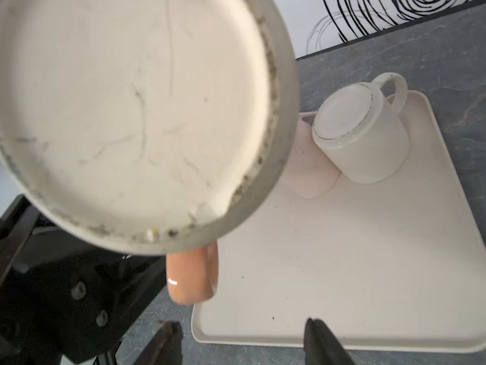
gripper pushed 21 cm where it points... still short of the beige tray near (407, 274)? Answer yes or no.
no
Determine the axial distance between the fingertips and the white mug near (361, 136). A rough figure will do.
8 in
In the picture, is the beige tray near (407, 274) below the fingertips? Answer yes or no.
no
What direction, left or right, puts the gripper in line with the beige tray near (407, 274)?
right
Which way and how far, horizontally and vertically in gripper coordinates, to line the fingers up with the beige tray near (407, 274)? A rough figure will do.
right 6 in, down 4 in
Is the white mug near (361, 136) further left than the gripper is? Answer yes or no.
no
